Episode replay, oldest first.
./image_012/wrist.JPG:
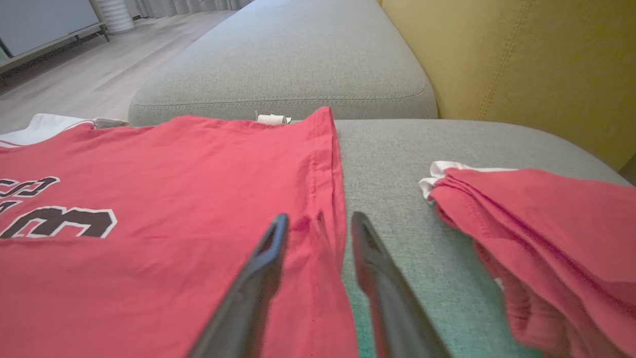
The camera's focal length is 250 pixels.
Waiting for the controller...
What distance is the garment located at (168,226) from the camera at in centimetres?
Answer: about 15.1 centimeters
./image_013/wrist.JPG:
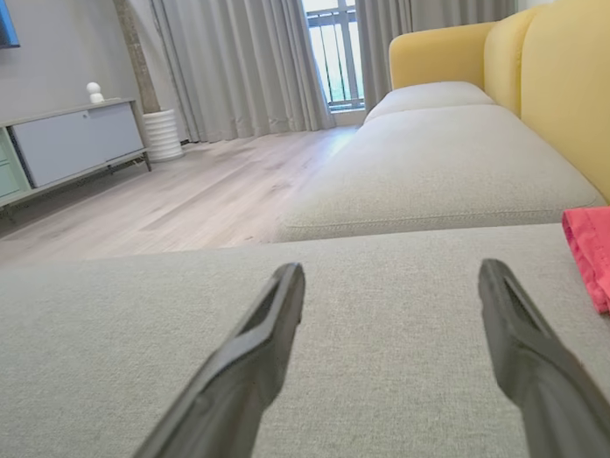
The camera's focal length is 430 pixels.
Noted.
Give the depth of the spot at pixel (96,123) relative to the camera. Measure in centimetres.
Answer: about 281.2 centimeters
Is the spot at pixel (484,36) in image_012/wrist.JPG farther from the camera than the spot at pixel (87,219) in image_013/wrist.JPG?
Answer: nope
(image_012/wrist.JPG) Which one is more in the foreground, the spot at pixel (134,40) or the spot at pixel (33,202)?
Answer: the spot at pixel (33,202)
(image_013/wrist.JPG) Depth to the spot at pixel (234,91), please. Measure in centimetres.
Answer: about 399.9 centimeters
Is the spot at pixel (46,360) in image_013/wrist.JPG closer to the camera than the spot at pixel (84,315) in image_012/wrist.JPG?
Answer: nope
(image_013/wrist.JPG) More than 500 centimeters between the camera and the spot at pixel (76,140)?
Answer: nope
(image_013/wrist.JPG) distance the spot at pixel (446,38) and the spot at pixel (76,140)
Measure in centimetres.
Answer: about 220.0 centimeters
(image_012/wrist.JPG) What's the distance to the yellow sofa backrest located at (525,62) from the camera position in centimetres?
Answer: about 30.9 centimeters
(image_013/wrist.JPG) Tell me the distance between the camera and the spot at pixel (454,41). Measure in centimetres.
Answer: about 247.4 centimeters
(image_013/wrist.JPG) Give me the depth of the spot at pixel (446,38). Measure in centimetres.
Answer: about 249.4 centimeters
